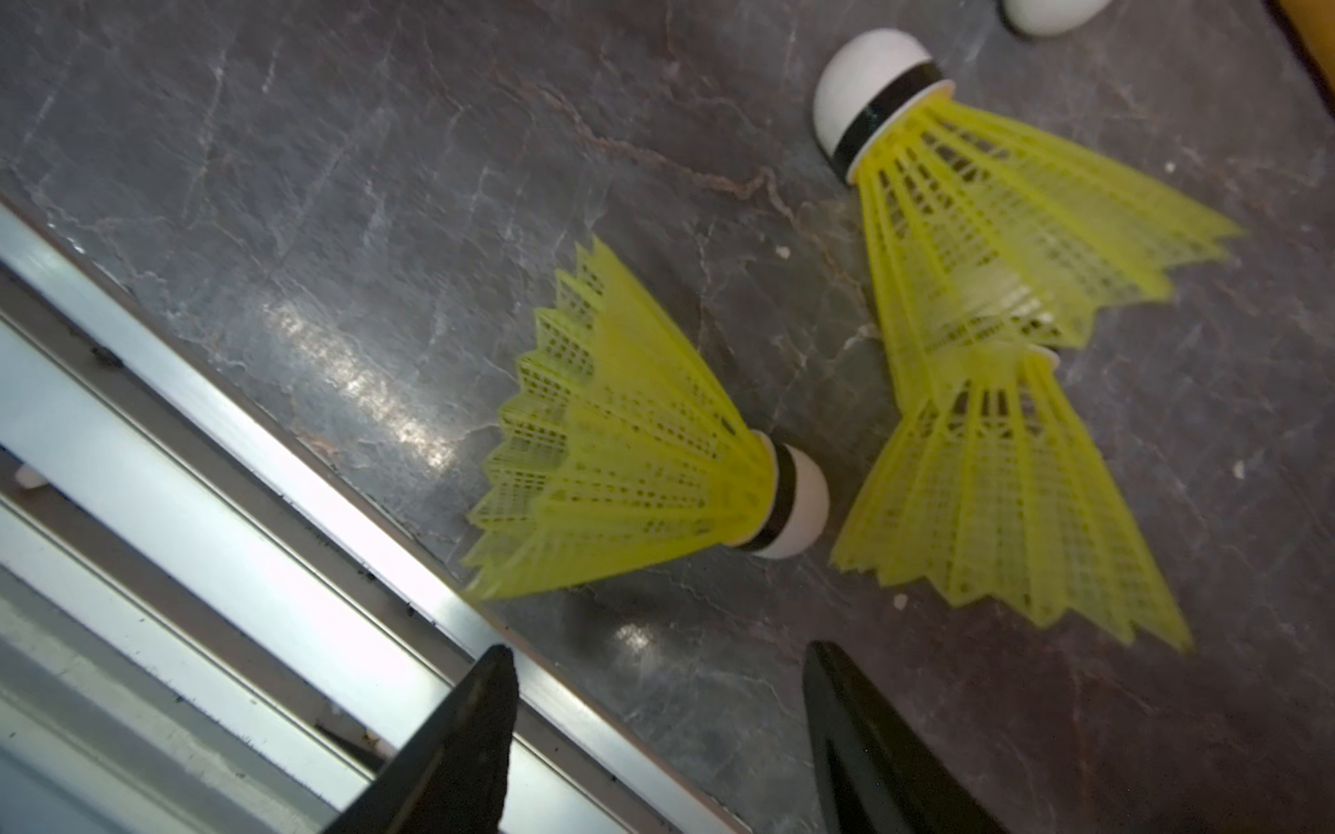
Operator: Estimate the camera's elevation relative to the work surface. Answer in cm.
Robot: 12.3
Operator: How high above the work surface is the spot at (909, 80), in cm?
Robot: 2.6
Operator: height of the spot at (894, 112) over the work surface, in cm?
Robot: 2.5
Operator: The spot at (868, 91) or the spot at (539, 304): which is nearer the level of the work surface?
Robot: spot at (539, 304)
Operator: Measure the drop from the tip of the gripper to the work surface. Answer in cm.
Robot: 3.3
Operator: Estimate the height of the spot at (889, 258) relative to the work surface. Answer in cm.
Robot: 2.1
